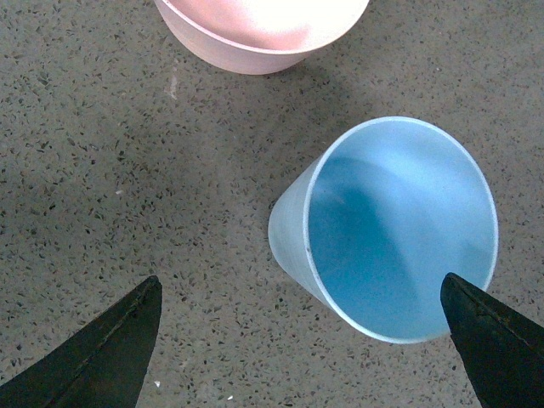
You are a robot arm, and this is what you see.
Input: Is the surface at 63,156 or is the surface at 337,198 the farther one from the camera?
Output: surface at 337,198
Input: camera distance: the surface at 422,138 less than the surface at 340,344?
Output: yes
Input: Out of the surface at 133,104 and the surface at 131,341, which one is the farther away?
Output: surface at 133,104
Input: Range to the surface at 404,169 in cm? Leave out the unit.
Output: 14.3
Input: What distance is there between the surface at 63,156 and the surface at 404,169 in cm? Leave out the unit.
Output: 15.4
